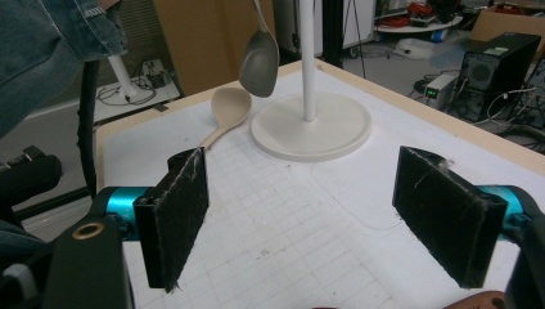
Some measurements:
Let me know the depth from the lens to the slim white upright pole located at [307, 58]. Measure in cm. 42.1
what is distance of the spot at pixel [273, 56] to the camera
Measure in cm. 33.1
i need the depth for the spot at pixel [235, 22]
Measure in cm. 182.1
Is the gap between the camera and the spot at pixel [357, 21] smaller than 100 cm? no
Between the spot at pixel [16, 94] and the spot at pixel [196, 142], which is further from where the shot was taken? spot at pixel [196, 142]
